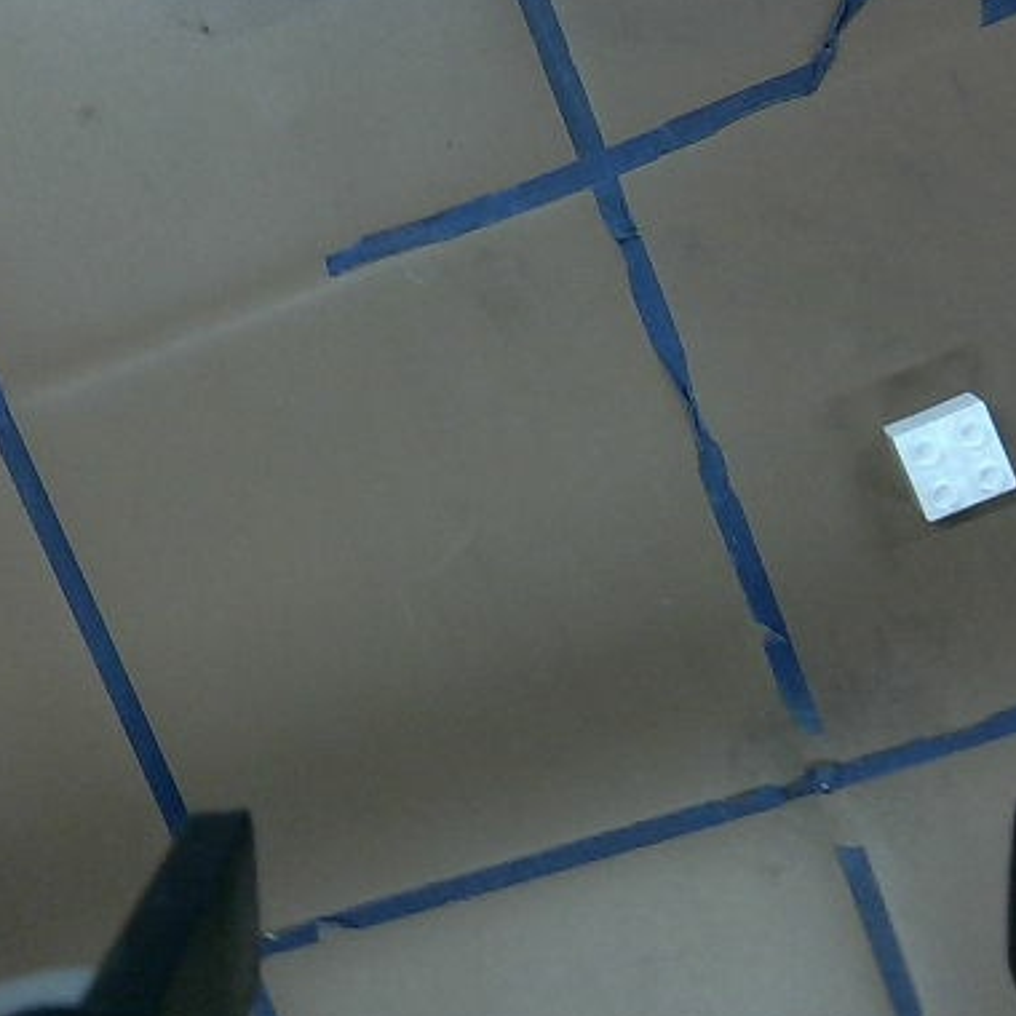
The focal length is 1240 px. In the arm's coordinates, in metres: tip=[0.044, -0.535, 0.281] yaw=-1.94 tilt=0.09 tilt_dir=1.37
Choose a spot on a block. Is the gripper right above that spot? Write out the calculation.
Block: pixel (947, 445)
Spot straight below the gripper: (639, 467)
Gap right in the image ≈ 0.102 m
Gap up in the image ≈ 0.011 m
Image right, in the arm's axes = (cos(yaw), sin(yaw)) = (cos(-1.94), sin(-1.94)) = (-0.361, -0.933)
Image up, in the arm's axes = (-sin(yaw), cos(yaw)) = (0.933, -0.361)
Move = gap right × image right + gap up × image up = 0.102 × (-0.361, -0.933) + 0.011 × (0.933, -0.361) = (-0.027, -0.099) m
Target = tip + move = (0.044, -0.535) + (-0.027, -0.099) = (0.017, -0.634) m
Length of the move = √((-0.027)² + (-0.099)²) = 0.103 m
Lined up (within 0.02 m)? 0.103 ≥ 0.02, so no
